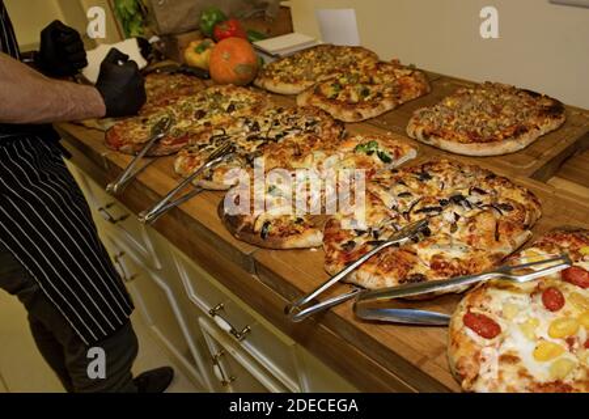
<question>Which one is closer up, the pizza with mushroom topping at 452,231 or the pizza with corn topping at 487,119? Tell me briefly.</question>
<answer>The pizza with mushroom topping.</answer>
<question>What is the length of the pizza with green herb topping at 365,91 at its widest or tallest, whichever is longer? Tell me briefly.</question>
<answer>I'd put the pizza with green herb topping at 365,91 at 0.24 meters.</answer>
<question>Which is closer to where the photo was taken from, the metal tongs at 448,286 or the black latex glove at 121,85? Tell me briefly.</question>
<answer>The metal tongs, I think.</answer>
<question>How far away from the viewer does the pizza with green herb topping at 365,91 sit? Tell me briefly.</question>
<answer>Somewhere near 1.45 meters.</answer>
<question>How much jaw opening does the black latex glove at 121,85 require? Tell me briefly.</question>
<answer>It measures about 0.08 meters.</answer>
<question>Longest side of the pizza with mushroom topping at 452,231 — how long? Tell me briefly.</question>
<answer>It comes to about 0.29 meters.</answer>
